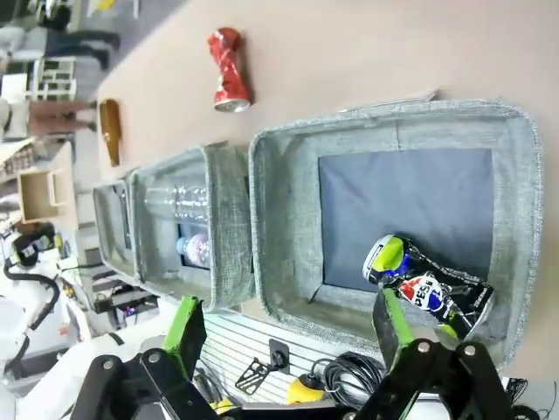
[INFO] the black-blue can located at (428, 283) compared to the crushed red can located at (227, 69), nearer: black-blue can
[INFO] the point at (403, 33) observed depth (cm): 29
[INFO] the point at (298, 108)/the point at (510, 83) farther from lens: point at (298, 108)
